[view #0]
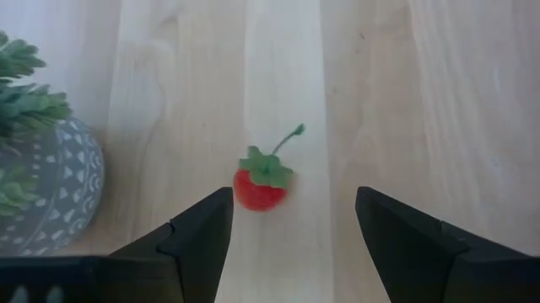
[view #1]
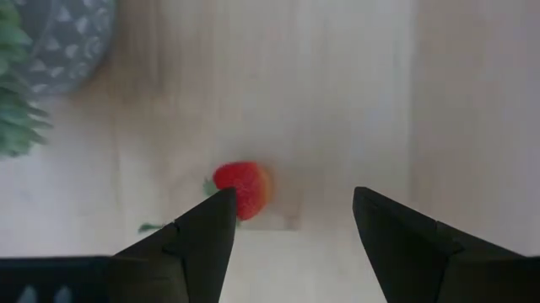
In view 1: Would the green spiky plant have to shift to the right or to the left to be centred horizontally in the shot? Right
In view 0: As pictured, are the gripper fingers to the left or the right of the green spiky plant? Right
